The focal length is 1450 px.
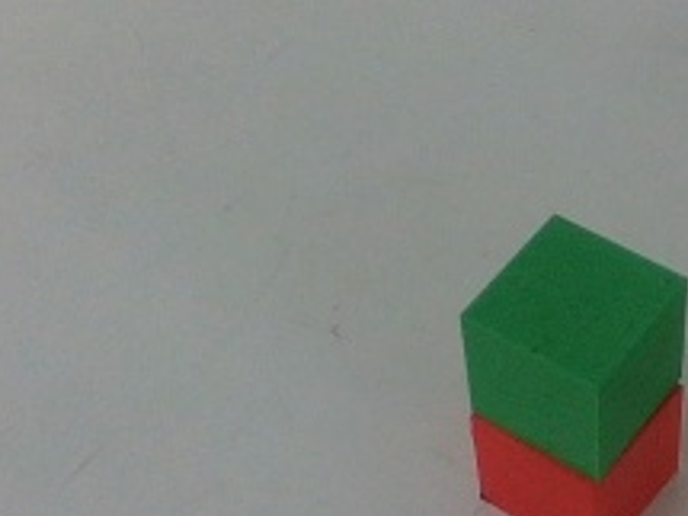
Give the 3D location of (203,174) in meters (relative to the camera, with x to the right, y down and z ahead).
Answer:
(-0.059, -0.035, 0.619)

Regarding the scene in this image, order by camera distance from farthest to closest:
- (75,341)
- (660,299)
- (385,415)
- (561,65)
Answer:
(561,65)
(75,341)
(385,415)
(660,299)

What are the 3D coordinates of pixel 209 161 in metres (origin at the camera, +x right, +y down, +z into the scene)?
(-0.056, -0.040, 0.622)

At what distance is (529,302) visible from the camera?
1.406 feet

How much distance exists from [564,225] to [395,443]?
4.66 inches

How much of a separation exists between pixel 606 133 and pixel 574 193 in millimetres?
36

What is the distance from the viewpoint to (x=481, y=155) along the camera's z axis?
0.60m

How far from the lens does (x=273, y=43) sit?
663 millimetres

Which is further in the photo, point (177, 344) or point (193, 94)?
point (193, 94)

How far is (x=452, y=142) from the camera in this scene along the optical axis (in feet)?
2.00

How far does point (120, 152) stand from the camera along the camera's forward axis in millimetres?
635

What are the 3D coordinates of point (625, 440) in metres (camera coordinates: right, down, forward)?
(0.087, 0.057, 0.444)

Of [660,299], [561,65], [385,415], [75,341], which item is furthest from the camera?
[561,65]

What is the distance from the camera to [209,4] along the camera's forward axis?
68.5 cm

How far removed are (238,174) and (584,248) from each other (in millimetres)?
214

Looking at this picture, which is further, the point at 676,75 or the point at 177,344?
the point at 676,75

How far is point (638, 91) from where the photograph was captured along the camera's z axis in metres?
0.61

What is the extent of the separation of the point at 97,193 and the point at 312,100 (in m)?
0.10

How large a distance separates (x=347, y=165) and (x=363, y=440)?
13.6 centimetres

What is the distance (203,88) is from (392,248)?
0.428 feet

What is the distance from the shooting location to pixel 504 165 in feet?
1.96

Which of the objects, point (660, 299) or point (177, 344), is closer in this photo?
point (660, 299)

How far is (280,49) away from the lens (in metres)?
0.66
